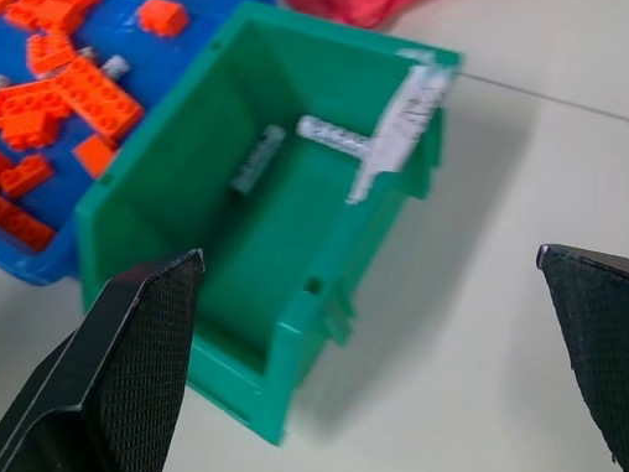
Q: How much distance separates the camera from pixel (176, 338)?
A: 0.084m
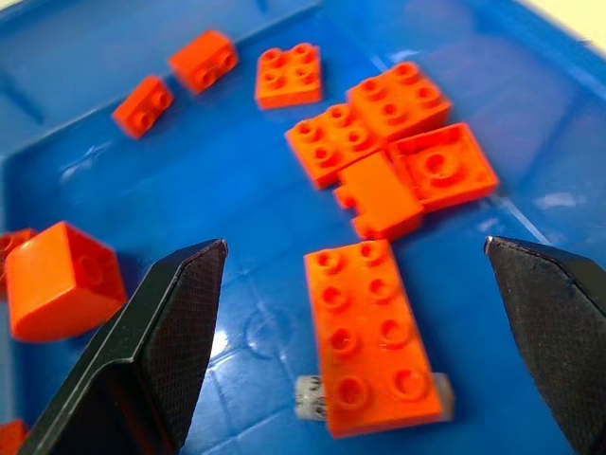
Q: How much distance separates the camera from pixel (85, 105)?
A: 0.213m
